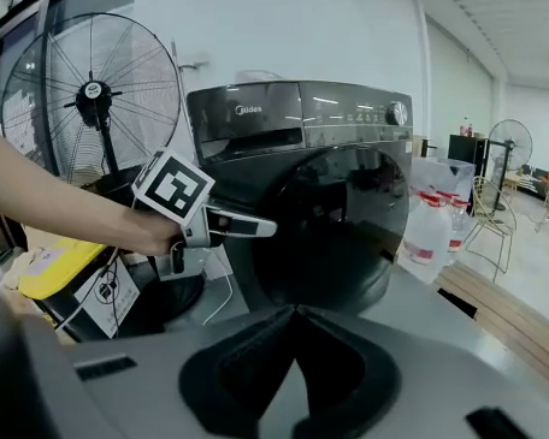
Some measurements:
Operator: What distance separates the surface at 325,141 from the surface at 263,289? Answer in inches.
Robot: 15.8 inches.
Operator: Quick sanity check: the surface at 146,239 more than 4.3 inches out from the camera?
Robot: Yes.
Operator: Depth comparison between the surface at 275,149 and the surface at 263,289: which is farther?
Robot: The surface at 263,289.
